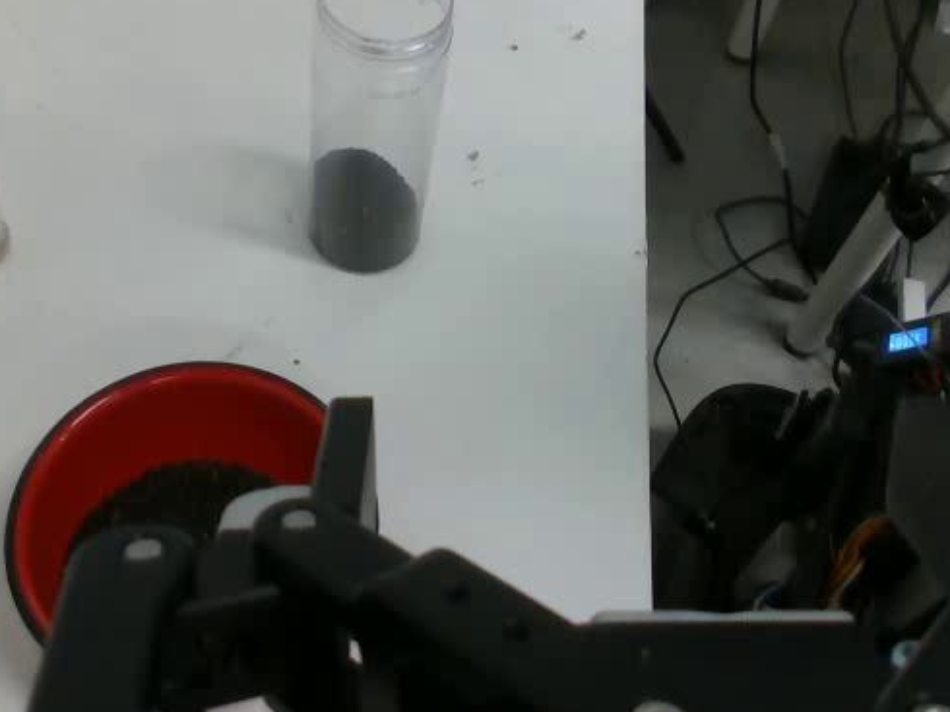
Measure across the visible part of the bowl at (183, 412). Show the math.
Actual span ~ 14.0 cm
Edges: (6, 553), (291, 384)
Span in the image = sqrt((291 - 6)**2 + (553 - 384)**2) = 331 px
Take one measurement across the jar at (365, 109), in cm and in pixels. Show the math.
Actual span ~ 6.1 cm
Edges: (312, 104), (438, 116)
Span in the image = sqrt((438 - 312)**2 + (116 - 104)**2) = 127 px
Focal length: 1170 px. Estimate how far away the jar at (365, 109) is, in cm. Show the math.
Depth = focal length * actual span / span in the image = 1170 * 6.1 / 127 = 56.2 cm
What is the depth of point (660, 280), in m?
1.34
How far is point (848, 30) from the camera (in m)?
1.60
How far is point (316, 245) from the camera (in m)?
0.65
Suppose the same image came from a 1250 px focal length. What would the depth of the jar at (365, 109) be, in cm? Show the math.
Depth = focal length * actual span / span in the image = 1250 * 6.1 / 127 = 60.0 cm
